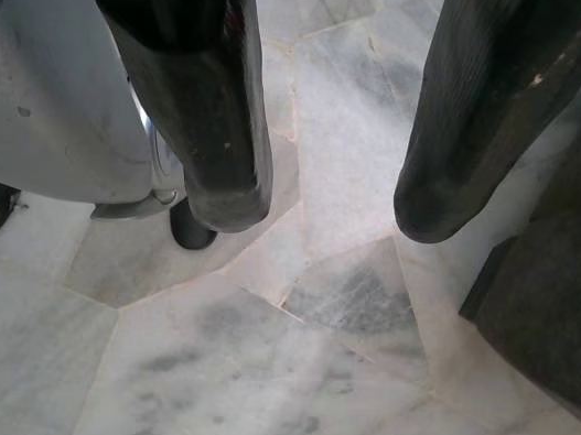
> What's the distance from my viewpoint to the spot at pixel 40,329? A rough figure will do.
57 centimeters
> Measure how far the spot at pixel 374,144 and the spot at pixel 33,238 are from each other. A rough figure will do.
49 centimeters
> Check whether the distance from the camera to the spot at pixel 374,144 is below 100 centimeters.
yep
